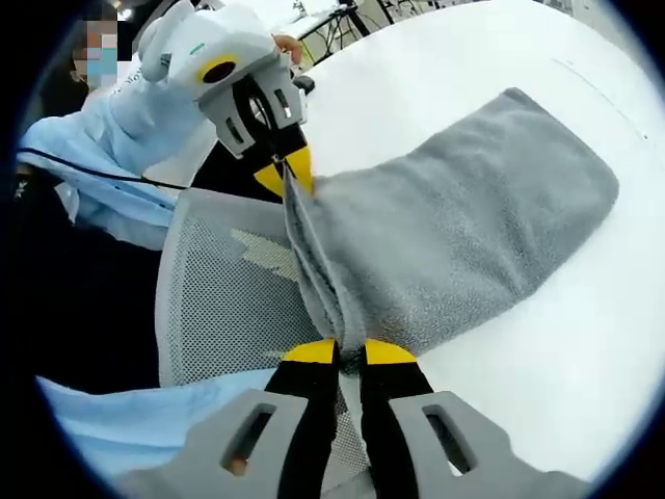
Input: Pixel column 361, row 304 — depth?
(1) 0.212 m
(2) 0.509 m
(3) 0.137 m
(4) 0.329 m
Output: 3
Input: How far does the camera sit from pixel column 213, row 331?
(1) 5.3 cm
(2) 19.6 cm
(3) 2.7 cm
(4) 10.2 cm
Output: 2
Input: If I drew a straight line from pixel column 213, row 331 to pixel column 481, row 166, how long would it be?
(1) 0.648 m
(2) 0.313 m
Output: 2
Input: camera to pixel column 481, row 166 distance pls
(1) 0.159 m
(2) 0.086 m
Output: 1
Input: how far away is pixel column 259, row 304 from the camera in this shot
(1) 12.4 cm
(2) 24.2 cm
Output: 2
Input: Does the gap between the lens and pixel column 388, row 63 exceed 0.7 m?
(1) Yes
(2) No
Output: 2
